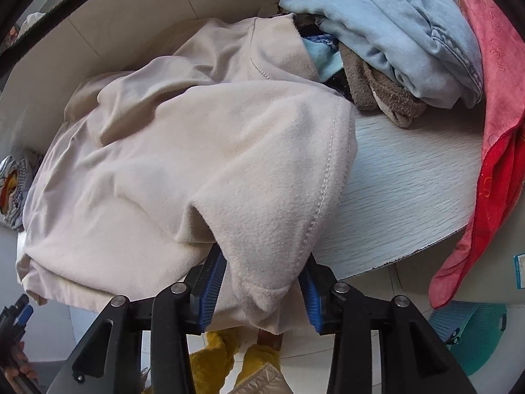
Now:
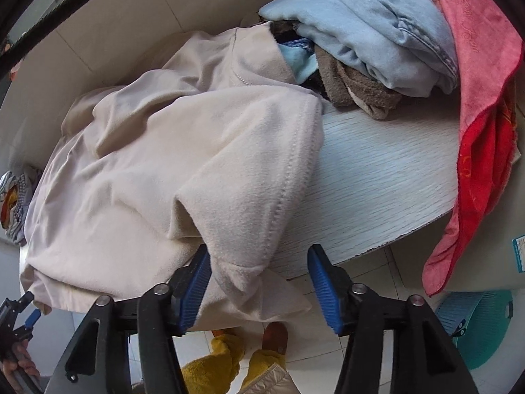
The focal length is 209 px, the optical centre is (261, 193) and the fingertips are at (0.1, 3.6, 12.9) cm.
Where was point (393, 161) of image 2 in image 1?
[414, 172]
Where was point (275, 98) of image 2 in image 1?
[304, 97]
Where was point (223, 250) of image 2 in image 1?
[249, 271]
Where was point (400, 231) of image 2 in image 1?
[417, 246]
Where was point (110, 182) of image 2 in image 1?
[114, 173]
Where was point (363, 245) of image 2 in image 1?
[380, 258]
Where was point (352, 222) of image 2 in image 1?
[371, 234]
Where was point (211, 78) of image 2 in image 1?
[226, 68]
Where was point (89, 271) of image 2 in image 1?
[90, 267]
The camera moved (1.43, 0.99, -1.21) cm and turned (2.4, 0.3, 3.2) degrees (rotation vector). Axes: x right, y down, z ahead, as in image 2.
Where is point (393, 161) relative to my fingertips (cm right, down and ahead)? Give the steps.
In image 1: (414, 172)
Lens distortion: too large to triangulate
Depth by eye: about 16.7 cm
Right of the camera: about 12.5 cm
Down from the camera: about -3.0 cm
From the fingertips = (right, down, depth) - fingertips = (12.5, -3.0, 16.7) - (0.1, 3.6, 12.9) = (12.4, -6.6, 3.8) cm
Would closing now pinch that exact spot? no
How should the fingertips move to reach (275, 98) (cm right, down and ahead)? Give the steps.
In image 1: (304, 97)
Lens distortion: too large to triangulate
Depth by eye: about 14.5 cm
Right of the camera: about 1.1 cm
Down from the camera: about -7.2 cm
From the fingertips = (right, down, depth) - fingertips = (1.1, -7.2, 14.5) - (0.1, 3.6, 12.9) = (1.0, -10.8, 1.6) cm
Would closing now pinch that exact spot? no
